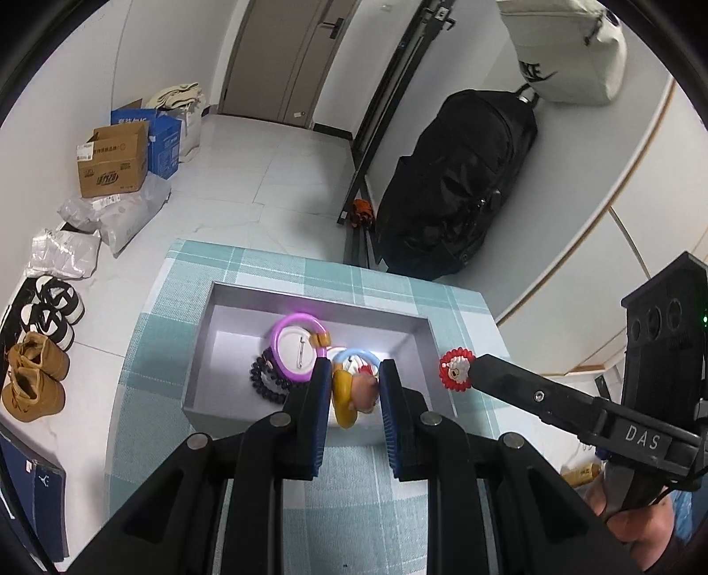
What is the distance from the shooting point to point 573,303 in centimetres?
45.9

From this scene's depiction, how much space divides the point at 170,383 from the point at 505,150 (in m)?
0.528

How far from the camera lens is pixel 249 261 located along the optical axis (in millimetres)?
284

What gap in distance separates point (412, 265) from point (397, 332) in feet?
1.095

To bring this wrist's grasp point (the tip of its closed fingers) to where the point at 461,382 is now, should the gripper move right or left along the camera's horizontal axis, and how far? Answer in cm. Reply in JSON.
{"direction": "right", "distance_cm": 5.6}

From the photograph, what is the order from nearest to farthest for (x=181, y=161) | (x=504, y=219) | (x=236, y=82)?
(x=504, y=219) → (x=181, y=161) → (x=236, y=82)

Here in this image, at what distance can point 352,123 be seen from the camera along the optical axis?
2.008m

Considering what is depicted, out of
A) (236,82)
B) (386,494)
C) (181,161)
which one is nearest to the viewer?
(386,494)

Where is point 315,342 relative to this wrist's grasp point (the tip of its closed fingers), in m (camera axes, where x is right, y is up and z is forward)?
(-0.031, 0.002, 0.088)

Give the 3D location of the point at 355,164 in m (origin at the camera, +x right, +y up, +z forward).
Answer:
(0.020, 0.950, 1.724)

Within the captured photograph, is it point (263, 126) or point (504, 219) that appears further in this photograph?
point (263, 126)

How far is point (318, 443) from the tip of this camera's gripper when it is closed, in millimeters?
59

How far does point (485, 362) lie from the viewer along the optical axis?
0.402 ft

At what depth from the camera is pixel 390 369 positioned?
0.108m

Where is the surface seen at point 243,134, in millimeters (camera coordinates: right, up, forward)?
(-764, 1165, 1529)

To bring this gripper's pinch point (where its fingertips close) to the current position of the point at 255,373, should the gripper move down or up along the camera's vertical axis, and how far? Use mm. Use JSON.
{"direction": "down", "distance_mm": 23}

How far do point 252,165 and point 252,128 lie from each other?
2.359ft

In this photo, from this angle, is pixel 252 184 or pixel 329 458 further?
pixel 252 184

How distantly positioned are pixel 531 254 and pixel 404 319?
332 mm

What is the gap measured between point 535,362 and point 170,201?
147.2cm

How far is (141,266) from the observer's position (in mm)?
666

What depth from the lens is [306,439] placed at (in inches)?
2.80

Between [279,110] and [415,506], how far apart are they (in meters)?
2.537

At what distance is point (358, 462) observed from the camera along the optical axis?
0.189 m

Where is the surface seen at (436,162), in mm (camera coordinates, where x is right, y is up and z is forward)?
(154, 258, 442)

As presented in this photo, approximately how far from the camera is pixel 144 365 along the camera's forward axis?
0.168 meters

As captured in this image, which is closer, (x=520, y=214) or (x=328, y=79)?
(x=520, y=214)
